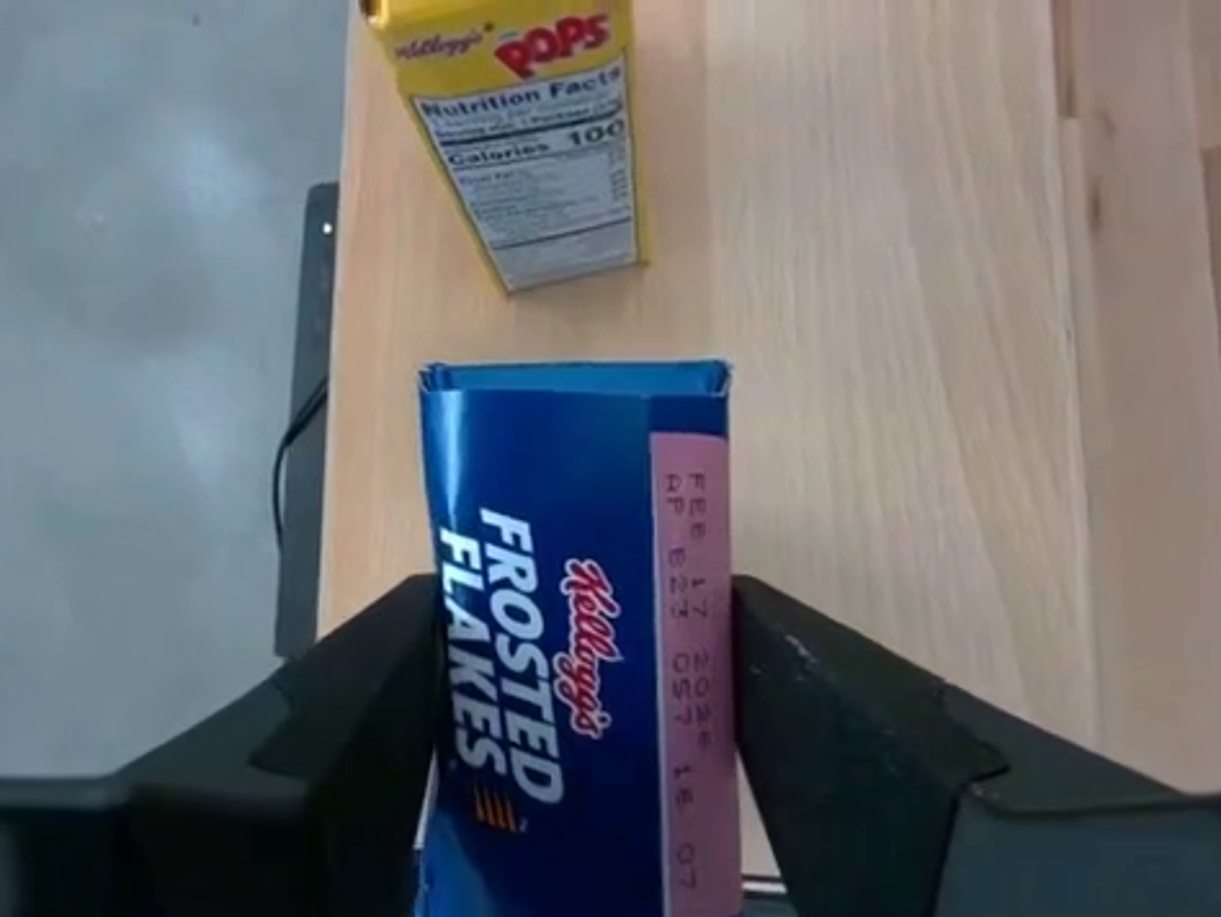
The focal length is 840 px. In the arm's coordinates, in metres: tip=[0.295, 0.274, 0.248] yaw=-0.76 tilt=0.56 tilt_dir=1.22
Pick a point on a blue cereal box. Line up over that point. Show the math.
Blue cereal box: pixel (580, 833)
Going straight down, the gripper lands at: (592, 616)
Offset right in the image ≈ 0.001 m
Offset up in the image ≈ -0.023 m
Image right, in the arm's axes = (cos(yaw), sin(yaw)) = (cos(-0.76), sin(-0.76)) = (0.725, -0.689)
Image up, in the arm's axes = (-sin(yaw), cos(yaw)) = (0.689, 0.725)
Move = offset right * image right + offset up * image up = 0.001 * (0.725, -0.689) + (-0.023) * (0.689, 0.725) = (-0.015, -0.017) m
New position = tip + move = (0.295, 0.274) + (-0.015, -0.017) = (0.280, 0.257) m
Distance to move = sqrt((-0.015)^2 + (-0.017)^2) = 0.023 m
Lined up already (within 0.02 m)? 0.023 >= 0.02, so no
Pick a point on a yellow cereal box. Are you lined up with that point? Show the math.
Yellow cereal box: pixel (513, 65)
Going straight down, the gripper lands at: (592, 616)
Offset right in the image ≈ -0.013 m
Offset up in the image ≈ 0.086 m
Image right, in the arm's axes = (cos(yaw), sin(yaw)) = (cos(-0.76), sin(-0.76)) = (0.725, -0.689)
Image up, in the arm's axes = (-sin(yaw), cos(yaw)) = (0.689, 0.725)
Move = offset right * image right + offset up * image up = -0.013 * (0.725, -0.689) + 0.086 * (0.689, 0.725) = (0.050, 0.071) m
New position = tip + move = (0.295, 0.274) + (0.050, 0.071) = (0.345, 0.345) m
Distance to move = sqrt(0.050^2 + 0.071^2) = 0.087 m
Lined up (within 0.02 m)? 0.087 >= 0.02, so no
